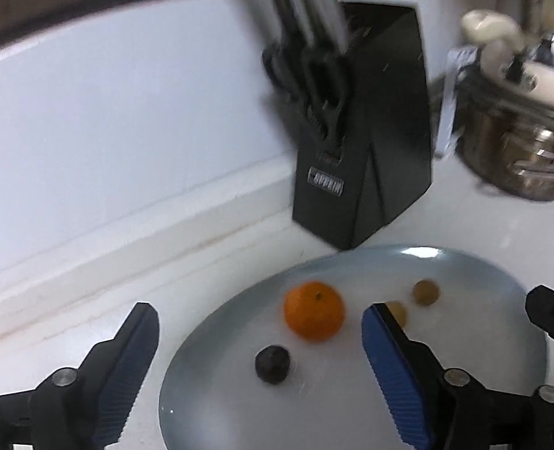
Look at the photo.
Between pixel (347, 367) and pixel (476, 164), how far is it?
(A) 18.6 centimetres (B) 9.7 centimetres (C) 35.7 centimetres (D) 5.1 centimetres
(C)
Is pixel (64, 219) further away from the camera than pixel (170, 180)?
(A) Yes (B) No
(B)
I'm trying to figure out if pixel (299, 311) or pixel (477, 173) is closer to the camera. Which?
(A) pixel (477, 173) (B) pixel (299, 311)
(B)
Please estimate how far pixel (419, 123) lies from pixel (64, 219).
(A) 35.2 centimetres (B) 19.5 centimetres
(A)
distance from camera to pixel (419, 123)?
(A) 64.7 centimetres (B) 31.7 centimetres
(B)
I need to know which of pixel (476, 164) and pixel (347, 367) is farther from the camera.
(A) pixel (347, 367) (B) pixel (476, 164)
(B)
